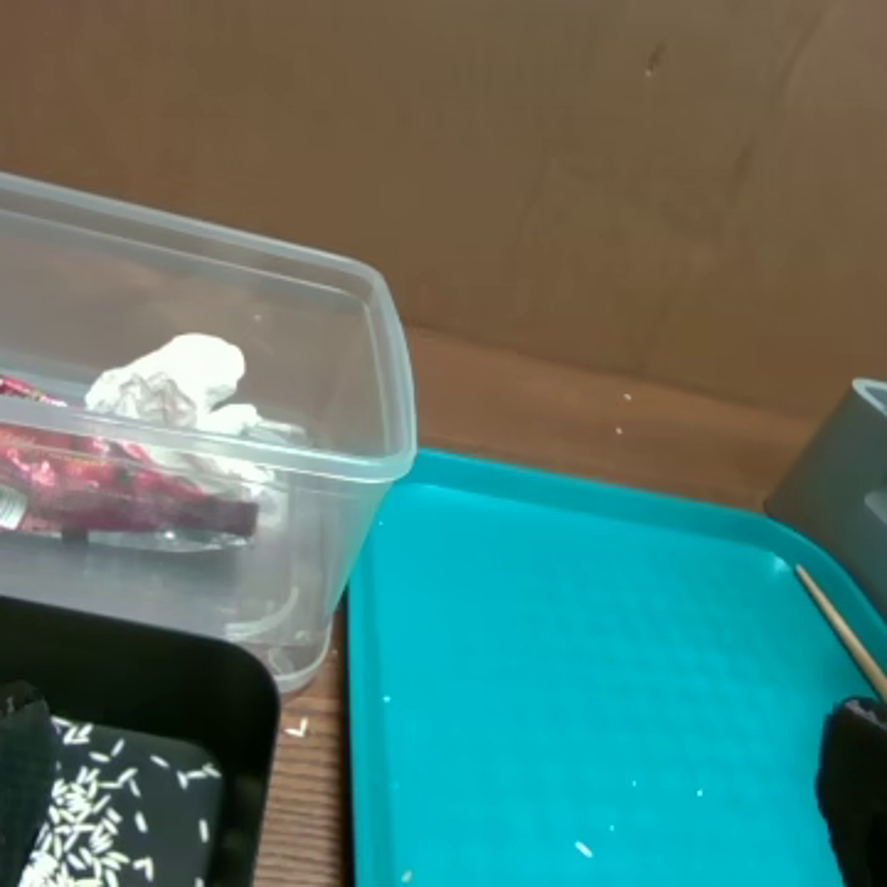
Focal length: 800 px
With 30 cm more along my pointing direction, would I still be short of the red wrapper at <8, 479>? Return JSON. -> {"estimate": false}
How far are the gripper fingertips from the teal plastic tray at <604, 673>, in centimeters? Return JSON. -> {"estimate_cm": 28.4}
